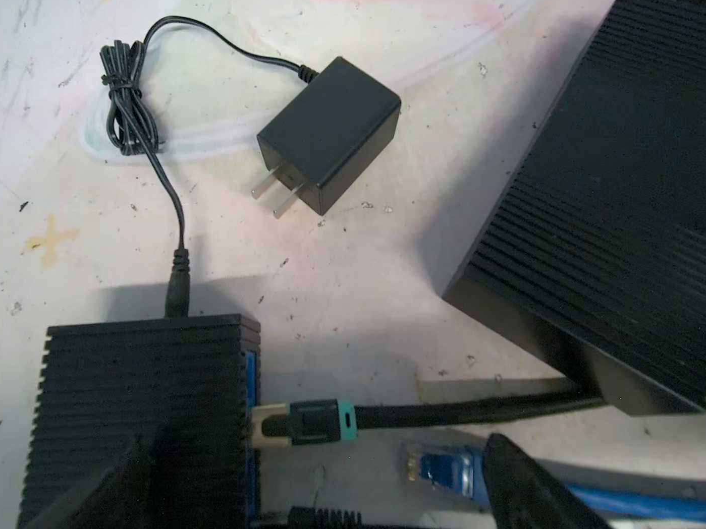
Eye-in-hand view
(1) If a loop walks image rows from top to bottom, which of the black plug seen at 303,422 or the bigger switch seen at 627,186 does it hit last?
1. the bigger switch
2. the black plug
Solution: 2
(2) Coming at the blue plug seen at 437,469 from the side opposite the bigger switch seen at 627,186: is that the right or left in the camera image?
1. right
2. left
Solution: 2
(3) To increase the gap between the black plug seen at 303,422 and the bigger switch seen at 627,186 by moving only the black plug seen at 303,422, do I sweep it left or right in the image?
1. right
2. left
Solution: 2
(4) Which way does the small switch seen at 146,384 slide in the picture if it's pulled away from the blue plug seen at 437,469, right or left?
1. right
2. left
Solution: 2
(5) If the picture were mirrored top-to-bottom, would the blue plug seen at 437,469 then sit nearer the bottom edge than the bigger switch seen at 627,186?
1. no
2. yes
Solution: 1
